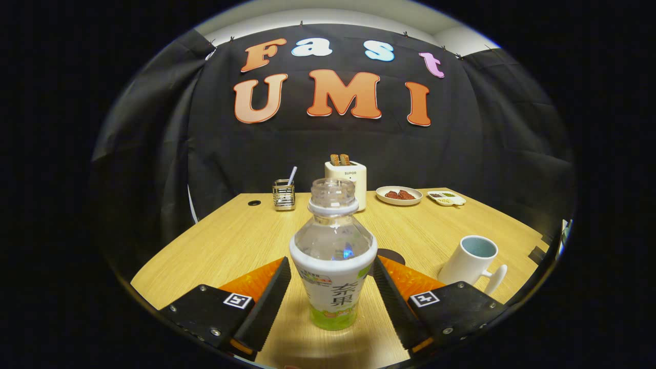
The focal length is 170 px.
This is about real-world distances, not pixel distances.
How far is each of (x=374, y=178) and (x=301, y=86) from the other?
0.63m

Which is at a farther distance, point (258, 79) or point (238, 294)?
point (258, 79)

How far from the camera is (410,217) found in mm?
489

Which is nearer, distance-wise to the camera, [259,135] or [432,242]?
[432,242]

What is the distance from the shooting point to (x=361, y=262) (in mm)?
103

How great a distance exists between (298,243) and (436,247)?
370 millimetres

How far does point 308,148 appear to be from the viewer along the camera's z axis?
73.8 centimetres

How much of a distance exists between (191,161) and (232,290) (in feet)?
3.21

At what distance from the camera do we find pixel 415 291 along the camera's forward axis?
0.08 meters

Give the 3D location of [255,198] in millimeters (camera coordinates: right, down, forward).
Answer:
(-327, 34, 670)

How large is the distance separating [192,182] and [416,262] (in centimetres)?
108.0

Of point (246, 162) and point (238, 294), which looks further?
point (246, 162)

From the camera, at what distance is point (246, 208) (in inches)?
21.96

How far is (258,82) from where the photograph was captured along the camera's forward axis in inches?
24.18

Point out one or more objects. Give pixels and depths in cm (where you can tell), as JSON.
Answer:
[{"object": "dark round coaster", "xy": [394, 254], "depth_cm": 31.8}, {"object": "small snack tray", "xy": [447, 198], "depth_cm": 61.0}, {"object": "clear bottle", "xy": [333, 266]}, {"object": "cream toaster", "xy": [350, 181]}, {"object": "white mug", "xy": [468, 261]}, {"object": "wooden table", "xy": [230, 241], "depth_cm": 36.1}]

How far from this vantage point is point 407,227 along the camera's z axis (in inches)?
17.02

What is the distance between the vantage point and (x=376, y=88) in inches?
26.48

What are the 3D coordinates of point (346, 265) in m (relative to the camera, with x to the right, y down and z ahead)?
(0.009, 0.055, 0.099)
